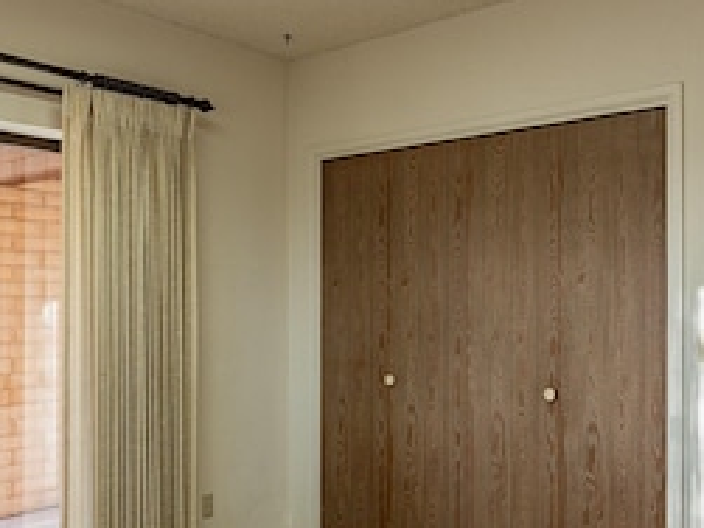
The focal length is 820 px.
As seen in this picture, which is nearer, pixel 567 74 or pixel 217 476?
pixel 567 74

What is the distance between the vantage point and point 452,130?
3821 mm

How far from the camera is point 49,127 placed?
3.50 m

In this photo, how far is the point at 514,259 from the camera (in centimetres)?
359

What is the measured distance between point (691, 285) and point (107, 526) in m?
2.57

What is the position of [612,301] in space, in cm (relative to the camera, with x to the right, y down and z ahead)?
(106, 16, 328)

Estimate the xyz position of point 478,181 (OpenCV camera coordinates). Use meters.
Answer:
(0.58, -0.37, 3.75)

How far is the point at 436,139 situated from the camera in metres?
3.90

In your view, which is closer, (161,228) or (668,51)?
(668,51)

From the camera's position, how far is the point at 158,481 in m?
3.65

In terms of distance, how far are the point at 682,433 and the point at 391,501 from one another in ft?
5.05

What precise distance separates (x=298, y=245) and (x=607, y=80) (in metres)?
1.89

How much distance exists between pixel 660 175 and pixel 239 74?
2.22 meters

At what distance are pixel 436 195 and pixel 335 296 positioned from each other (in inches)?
32.3

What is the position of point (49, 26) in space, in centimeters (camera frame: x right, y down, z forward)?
(-127, -99, 353)

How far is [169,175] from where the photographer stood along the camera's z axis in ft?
12.4

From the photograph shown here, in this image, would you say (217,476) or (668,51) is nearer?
(668,51)

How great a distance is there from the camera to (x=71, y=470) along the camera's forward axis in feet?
11.2

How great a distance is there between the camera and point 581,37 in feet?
11.2

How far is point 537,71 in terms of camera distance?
3.54m

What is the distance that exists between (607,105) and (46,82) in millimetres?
2325
